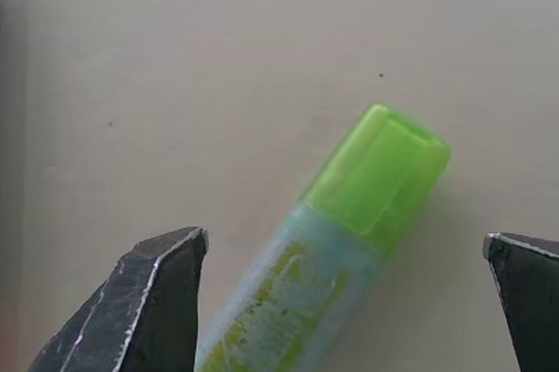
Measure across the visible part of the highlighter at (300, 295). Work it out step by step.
Actual span: about 2.3 cm
Edges: (254, 265), (342, 323)
Span in the image = sqrt((342 - 254)^2 + (323 - 265)^2) = 105 px
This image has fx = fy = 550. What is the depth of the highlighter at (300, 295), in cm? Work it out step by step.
Distance from the camera = focal length * actual span / span in the image = 550 * 2.3 / 105 = 12.0 cm
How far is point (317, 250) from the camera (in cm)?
12.0
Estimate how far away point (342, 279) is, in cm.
11.9
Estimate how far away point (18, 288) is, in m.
0.121
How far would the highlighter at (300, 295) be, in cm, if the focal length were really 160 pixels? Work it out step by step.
Distance from the camera = focal length * actual span / span in the image = 160 * 2.3 / 105 = 3.5 cm
